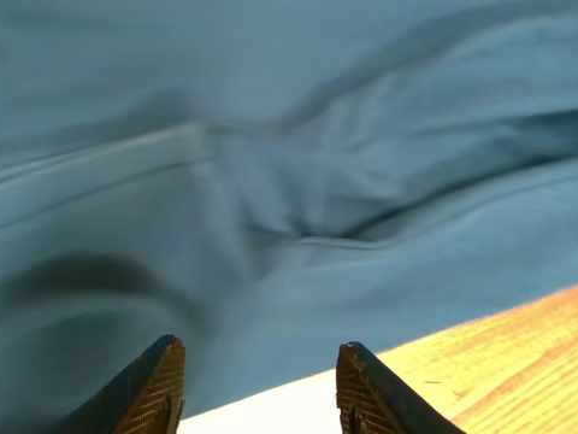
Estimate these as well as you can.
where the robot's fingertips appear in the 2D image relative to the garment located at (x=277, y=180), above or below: below
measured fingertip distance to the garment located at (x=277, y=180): 6.6 in
